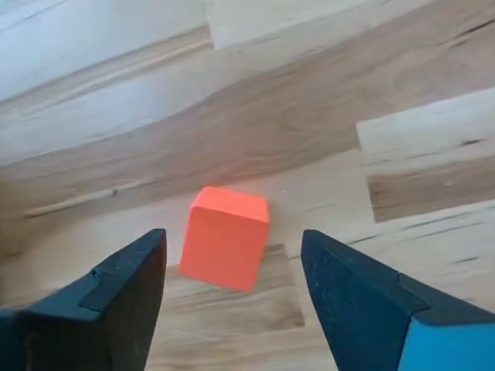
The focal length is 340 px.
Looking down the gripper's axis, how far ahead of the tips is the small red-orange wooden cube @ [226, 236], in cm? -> 1.4
